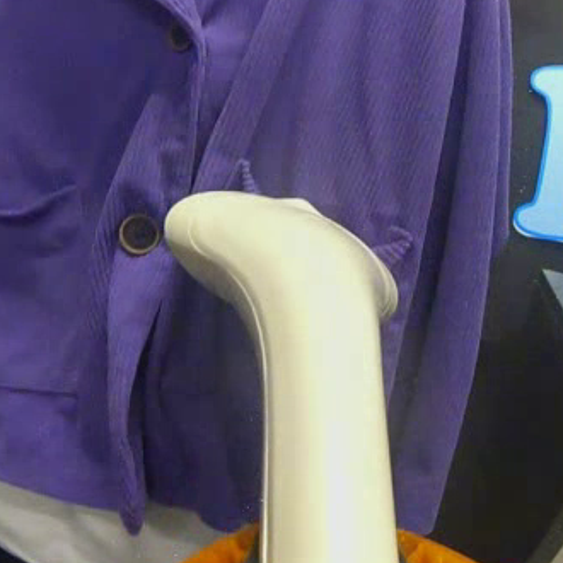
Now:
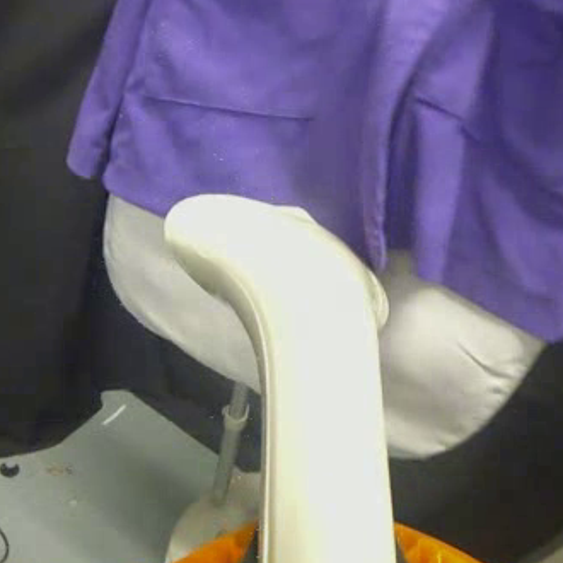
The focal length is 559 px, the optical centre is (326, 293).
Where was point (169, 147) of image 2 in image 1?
out of view
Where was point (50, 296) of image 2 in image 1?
out of view
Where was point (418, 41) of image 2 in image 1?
[136, 335]
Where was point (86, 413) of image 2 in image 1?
out of view
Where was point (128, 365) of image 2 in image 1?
hidden
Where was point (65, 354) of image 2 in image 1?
out of view
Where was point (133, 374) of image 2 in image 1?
hidden
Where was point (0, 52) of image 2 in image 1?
out of view
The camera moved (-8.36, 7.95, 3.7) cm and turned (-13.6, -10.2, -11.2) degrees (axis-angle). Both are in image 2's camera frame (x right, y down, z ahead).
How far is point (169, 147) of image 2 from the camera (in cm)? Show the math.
In image 1: out of view, so can't triangulate
Estimated depth ≈ 33.8 cm
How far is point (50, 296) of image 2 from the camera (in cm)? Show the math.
In image 1: out of view, so can't triangulate
Estimated depth ≈ 96.2 cm
